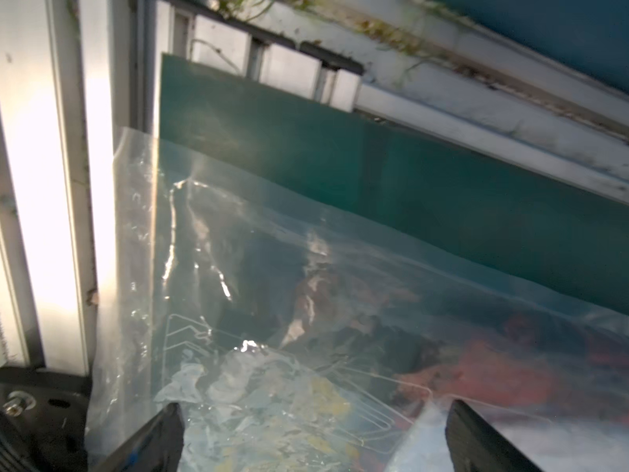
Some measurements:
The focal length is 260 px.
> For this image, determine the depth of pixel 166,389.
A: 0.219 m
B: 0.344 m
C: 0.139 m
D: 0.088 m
C: 0.139 m
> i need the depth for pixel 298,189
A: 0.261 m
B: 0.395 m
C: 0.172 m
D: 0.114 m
D: 0.114 m
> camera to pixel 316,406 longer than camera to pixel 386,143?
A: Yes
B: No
A: Yes
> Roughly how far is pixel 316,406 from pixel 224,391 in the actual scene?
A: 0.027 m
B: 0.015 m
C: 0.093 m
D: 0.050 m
D: 0.050 m
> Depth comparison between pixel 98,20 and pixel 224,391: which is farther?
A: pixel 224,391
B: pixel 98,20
A: pixel 224,391
